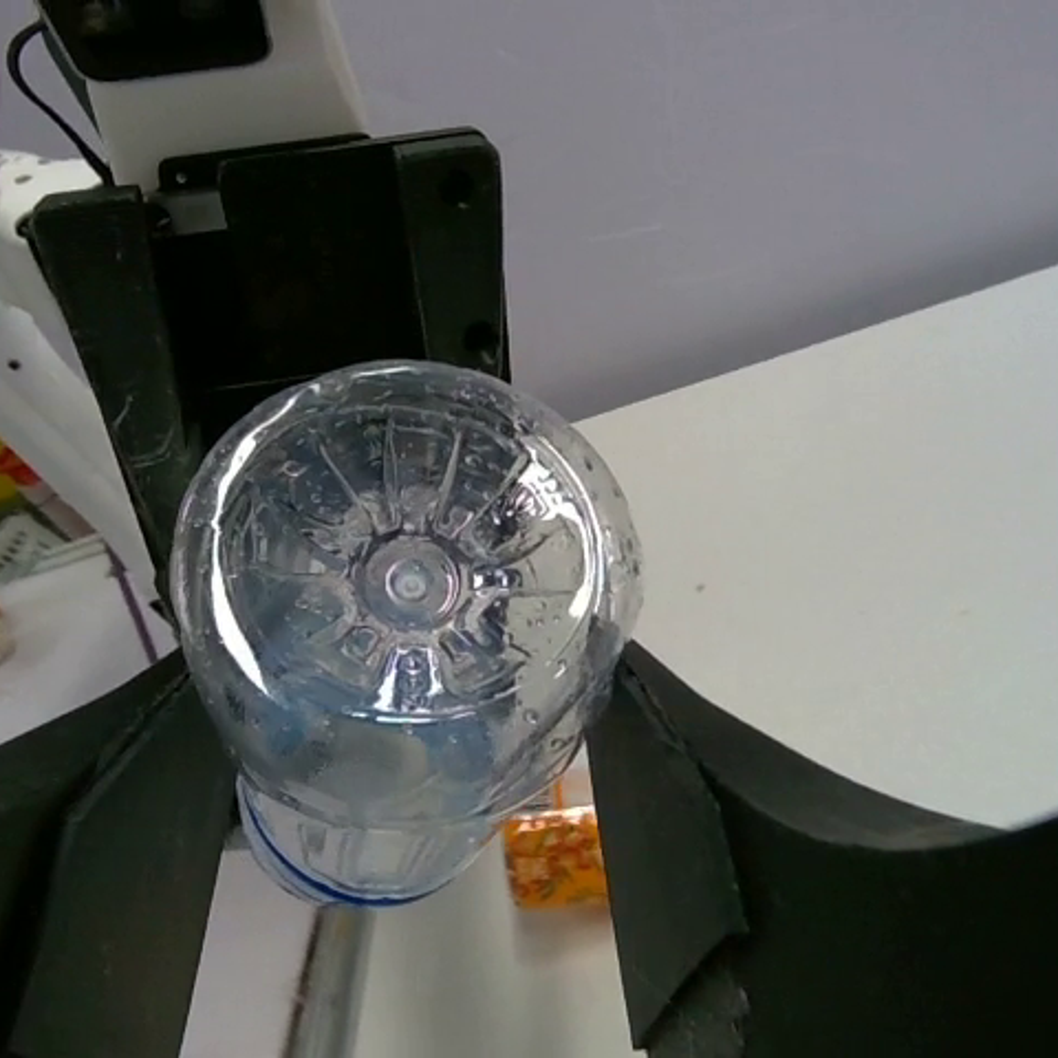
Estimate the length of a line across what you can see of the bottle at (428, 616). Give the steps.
True size ≈ 5.8 cm
Endpoints: (201, 694), (637, 546)
Apparent size = √((637 - 201)² + (694 - 546)²) = 460 px
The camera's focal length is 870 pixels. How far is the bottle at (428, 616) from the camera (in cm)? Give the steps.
Distance = focal length × true size / apparent size = 870 × 5.8 / 460 = 11.0 cm
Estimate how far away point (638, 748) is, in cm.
10.0
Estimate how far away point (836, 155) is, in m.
0.661
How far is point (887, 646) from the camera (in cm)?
47.1
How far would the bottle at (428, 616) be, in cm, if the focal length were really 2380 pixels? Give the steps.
Distance = focal length × true size / apparent size = 2380 × 5.8 / 460 = 30.0 cm
